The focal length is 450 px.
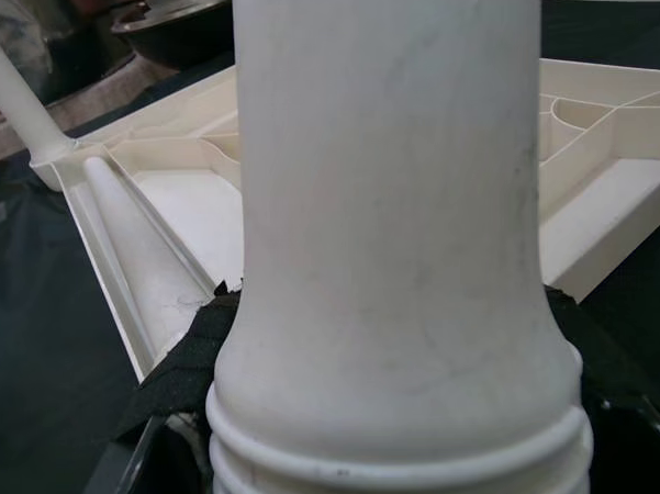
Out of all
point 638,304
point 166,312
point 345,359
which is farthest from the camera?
point 166,312

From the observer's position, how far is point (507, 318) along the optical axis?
0.058m

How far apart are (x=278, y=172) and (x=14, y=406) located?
0.275 meters

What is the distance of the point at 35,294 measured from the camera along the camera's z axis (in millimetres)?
336

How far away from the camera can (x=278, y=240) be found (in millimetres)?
59

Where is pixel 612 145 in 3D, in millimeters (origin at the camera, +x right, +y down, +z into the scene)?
(164, -59, 253)

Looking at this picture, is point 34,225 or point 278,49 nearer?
point 278,49

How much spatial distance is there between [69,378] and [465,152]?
0.900 ft

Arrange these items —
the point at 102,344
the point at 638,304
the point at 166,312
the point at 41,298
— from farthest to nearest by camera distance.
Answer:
the point at 41,298, the point at 102,344, the point at 166,312, the point at 638,304

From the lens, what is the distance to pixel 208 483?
2.43 inches

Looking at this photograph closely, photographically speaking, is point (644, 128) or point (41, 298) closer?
point (644, 128)

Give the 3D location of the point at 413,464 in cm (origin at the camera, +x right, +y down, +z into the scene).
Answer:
(1.0, 2.6, 5.3)

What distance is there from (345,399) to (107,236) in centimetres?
31.0

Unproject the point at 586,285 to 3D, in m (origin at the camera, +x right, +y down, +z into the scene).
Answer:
(0.120, 0.018, 0.204)

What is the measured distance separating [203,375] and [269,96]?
0.135 feet

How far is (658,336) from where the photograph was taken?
0.583 ft

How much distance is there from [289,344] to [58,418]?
0.239 m

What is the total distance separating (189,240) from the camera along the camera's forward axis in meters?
0.325

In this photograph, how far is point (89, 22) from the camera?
2.988ft

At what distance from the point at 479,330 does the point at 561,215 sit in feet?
0.674

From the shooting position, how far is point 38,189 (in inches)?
19.91

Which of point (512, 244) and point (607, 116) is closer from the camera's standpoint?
point (512, 244)

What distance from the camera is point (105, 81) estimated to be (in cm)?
89.4
